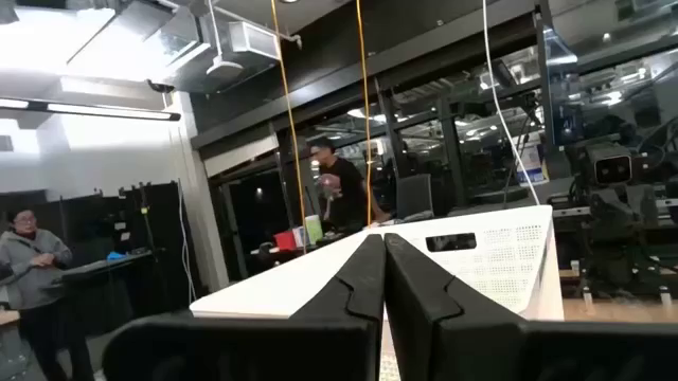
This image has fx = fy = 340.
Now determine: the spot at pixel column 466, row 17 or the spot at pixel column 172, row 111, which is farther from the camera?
The spot at pixel column 172, row 111
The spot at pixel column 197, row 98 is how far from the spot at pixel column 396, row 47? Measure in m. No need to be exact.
2.5 meters
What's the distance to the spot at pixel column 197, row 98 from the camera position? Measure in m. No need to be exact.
4.1 meters
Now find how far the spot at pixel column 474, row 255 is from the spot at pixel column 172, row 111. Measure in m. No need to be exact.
4.1 meters
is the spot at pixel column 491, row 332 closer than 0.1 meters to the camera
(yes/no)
Yes
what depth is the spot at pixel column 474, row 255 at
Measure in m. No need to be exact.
0.5 meters
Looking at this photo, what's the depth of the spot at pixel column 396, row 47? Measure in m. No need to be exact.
3.1 meters
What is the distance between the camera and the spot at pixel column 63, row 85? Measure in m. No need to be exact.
3.2 meters
